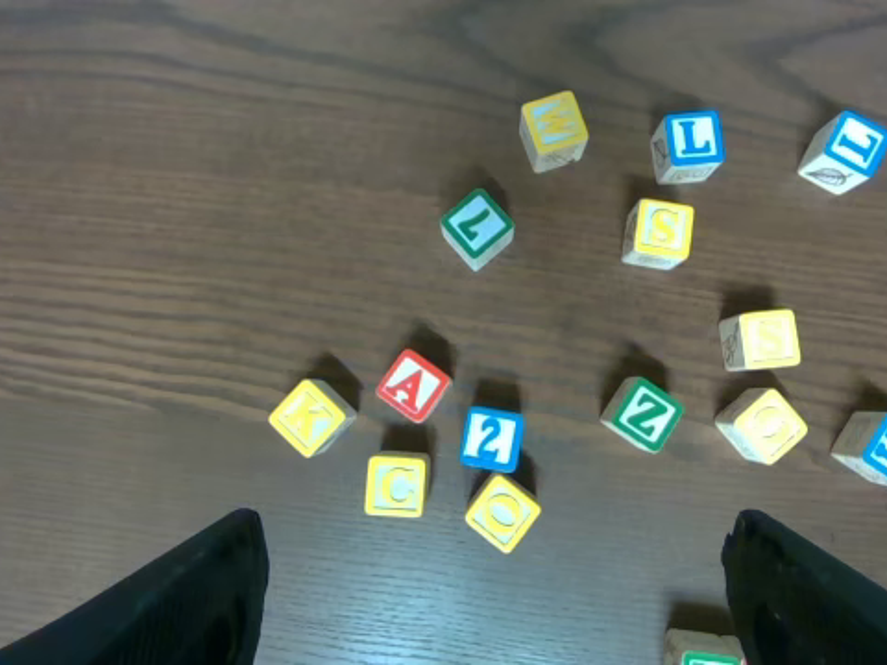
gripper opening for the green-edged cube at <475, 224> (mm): 33
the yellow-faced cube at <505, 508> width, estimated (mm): 30
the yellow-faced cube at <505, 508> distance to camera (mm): 309
